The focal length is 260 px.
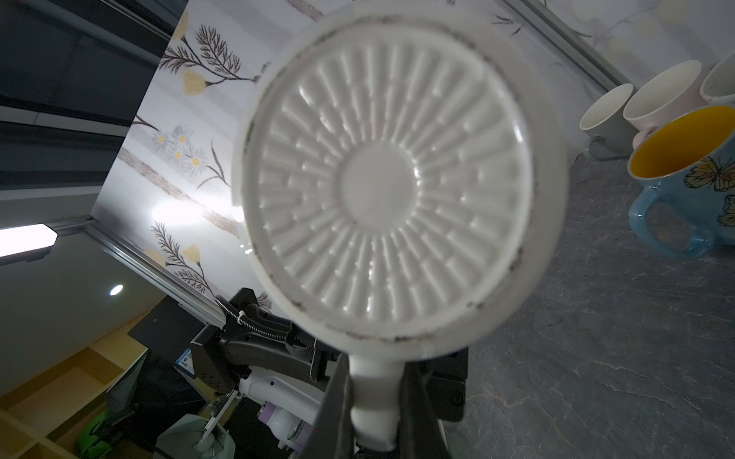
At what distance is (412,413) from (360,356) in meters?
0.02

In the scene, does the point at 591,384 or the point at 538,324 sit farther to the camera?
the point at 538,324

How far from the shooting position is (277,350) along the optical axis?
0.30m

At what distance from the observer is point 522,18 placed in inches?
22.58

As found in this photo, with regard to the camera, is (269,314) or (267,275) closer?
(267,275)

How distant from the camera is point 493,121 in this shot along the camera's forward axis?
60mm

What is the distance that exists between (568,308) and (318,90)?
0.46 m

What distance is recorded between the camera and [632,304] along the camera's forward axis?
0.31 meters

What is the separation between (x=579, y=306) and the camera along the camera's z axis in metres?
0.37

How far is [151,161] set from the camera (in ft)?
2.29

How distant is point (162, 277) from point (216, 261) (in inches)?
6.85

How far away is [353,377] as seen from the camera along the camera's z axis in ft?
0.24

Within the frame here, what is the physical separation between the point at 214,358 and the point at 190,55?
2.205 ft

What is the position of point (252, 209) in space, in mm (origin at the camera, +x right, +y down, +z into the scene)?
(-34, -4, 72)

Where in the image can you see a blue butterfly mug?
[684, 178]

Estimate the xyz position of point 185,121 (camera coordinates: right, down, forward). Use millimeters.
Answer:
(-482, -242, 664)

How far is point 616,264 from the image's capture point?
35.7 centimetres

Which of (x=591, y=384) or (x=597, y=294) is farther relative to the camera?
(x=597, y=294)
